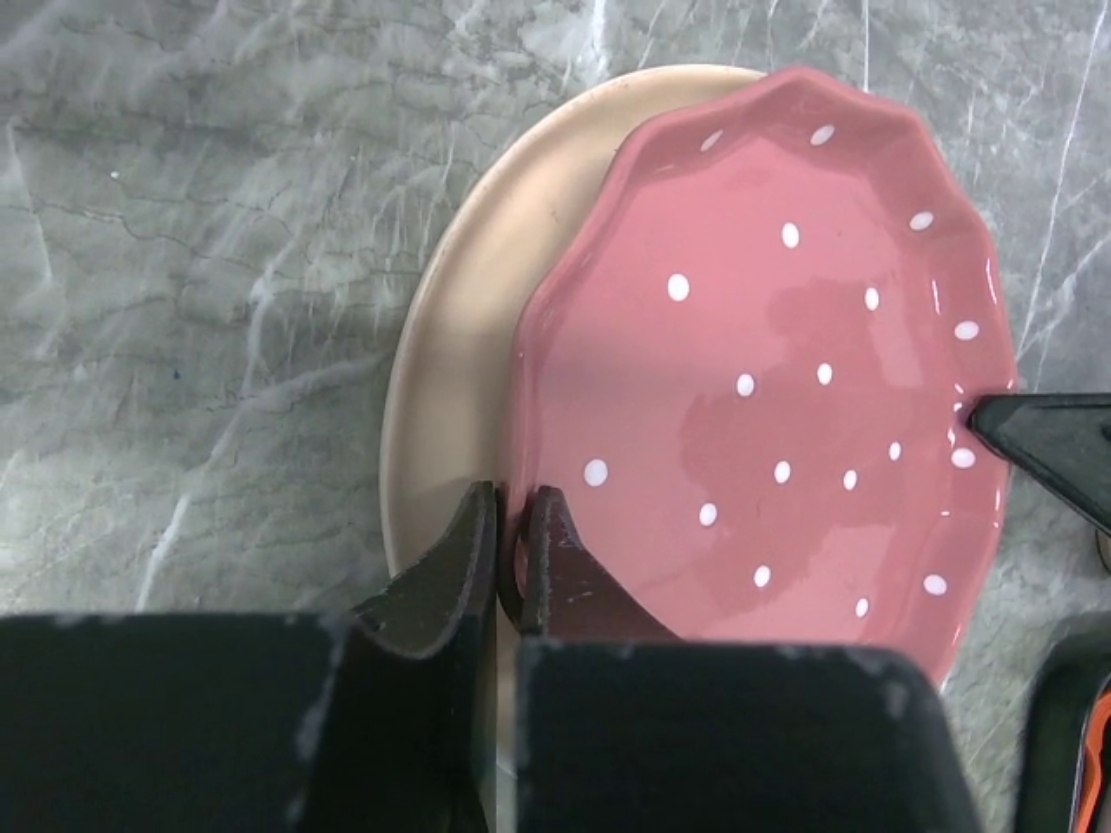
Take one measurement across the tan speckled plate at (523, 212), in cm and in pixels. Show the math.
Real size ~ 13.0 cm
Edges: (380, 497), (656, 70)
Apparent size = sqrt((656 - 380)**2 + (497 - 70)**2) = 508 px
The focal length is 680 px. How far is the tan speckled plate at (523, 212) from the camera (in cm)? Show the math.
Depth = focal length * real size / apparent size = 680 * 13.0 / 508 = 17.4 cm
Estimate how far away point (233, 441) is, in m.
0.138
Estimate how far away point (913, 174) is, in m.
0.196
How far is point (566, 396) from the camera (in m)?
0.157
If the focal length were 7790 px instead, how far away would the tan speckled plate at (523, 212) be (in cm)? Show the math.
Depth = focal length * real size / apparent size = 7790 * 13.0 / 508 = 199.4 cm
